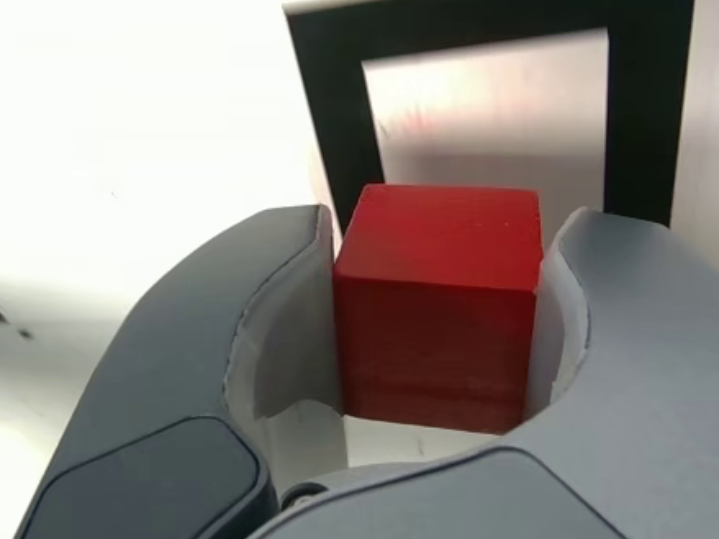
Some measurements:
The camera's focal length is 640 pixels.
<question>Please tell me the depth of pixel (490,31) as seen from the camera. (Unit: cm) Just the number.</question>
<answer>16.1</answer>
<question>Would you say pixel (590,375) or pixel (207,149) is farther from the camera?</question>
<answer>pixel (207,149)</answer>
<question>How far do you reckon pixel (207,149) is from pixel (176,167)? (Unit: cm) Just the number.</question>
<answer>1.4</answer>
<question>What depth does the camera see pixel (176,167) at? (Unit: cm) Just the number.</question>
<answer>20.4</answer>
